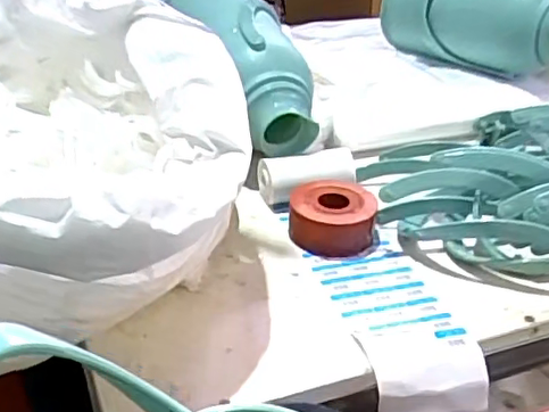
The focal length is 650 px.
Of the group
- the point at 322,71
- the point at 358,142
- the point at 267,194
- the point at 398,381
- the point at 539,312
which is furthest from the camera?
the point at 322,71

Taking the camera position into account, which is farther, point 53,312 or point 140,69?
point 140,69

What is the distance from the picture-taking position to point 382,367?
590 mm

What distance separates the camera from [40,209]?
0.433m

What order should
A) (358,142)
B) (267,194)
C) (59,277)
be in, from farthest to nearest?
(358,142)
(267,194)
(59,277)

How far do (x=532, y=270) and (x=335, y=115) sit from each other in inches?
15.52

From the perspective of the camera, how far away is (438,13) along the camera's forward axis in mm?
1085

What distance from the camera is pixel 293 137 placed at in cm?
82.5

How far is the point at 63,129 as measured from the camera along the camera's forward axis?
65.2 cm

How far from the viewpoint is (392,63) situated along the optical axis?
1133 mm

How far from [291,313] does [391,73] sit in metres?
0.579

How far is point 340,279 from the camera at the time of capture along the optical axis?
0.701m

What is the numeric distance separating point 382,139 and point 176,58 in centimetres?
41.1

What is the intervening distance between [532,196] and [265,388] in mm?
351

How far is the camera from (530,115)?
0.849m

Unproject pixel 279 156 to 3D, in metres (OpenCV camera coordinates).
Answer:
(0.005, -0.062, 0.824)

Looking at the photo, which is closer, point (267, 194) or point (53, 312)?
point (53, 312)

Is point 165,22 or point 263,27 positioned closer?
point 165,22

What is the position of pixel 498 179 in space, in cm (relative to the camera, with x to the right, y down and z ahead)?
(25.3, -3.0, 76.2)

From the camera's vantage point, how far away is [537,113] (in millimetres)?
849

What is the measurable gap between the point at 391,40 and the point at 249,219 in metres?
0.554

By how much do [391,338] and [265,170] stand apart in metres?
0.283

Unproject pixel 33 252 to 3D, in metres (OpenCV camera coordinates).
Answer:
(-0.168, 0.032, 0.444)
